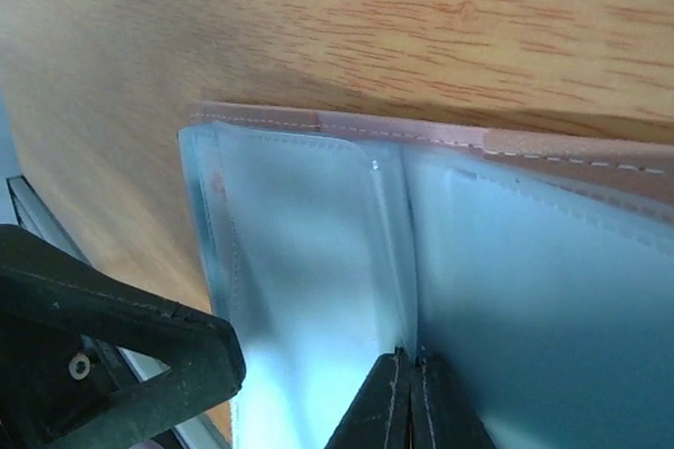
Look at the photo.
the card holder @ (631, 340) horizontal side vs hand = right
